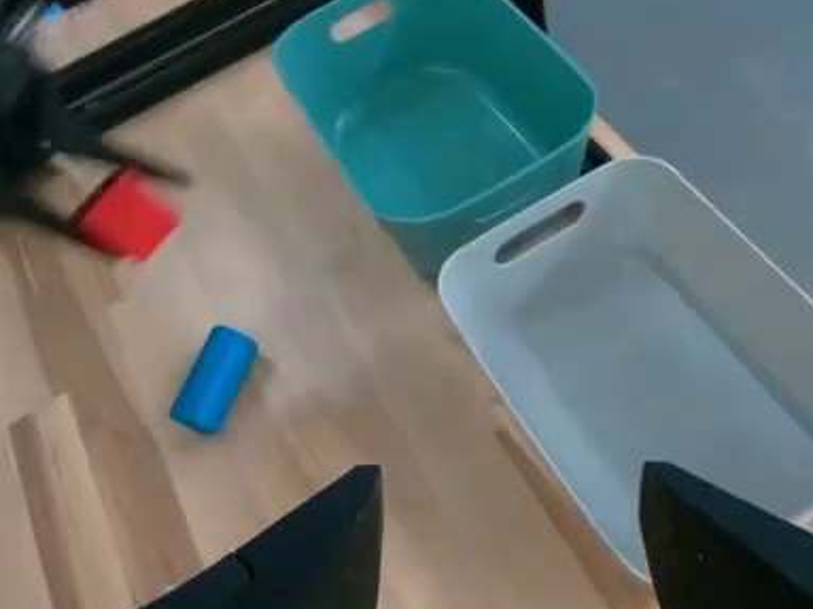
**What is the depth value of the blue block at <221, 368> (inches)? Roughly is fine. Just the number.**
16

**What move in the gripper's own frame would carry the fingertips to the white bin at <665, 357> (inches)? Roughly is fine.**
4 right, then 3 down, then 11 forward

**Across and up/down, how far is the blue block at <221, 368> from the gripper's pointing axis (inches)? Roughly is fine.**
6 left, then 3 down

